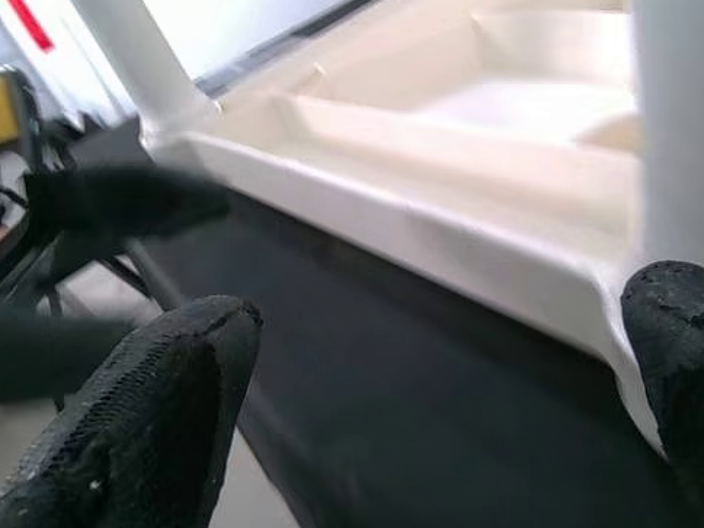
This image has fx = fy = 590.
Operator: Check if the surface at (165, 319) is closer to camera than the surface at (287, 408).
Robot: Yes.
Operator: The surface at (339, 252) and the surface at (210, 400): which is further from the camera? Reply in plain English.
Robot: The more distant is the surface at (339, 252).
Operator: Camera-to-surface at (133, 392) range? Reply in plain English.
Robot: I'd say 6.9 cm.
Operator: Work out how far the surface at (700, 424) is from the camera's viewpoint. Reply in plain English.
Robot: It's 7.2 cm away.
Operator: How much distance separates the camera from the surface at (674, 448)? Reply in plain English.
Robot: I'd estimate 8.0 cm.
